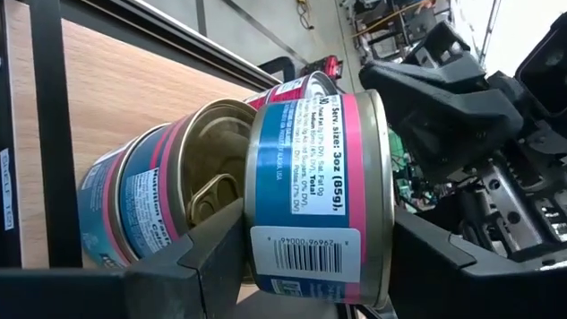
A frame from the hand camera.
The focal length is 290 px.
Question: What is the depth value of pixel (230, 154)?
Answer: 0.122 metres

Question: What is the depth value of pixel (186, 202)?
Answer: 0.103 metres

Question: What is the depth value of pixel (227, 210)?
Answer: 0.090 metres

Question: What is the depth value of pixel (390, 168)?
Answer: 0.083 metres

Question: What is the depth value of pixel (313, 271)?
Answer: 0.087 metres

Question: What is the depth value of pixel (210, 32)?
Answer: 1.971 metres

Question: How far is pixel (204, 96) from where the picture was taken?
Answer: 0.248 metres

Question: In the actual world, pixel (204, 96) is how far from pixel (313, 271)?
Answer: 0.198 metres

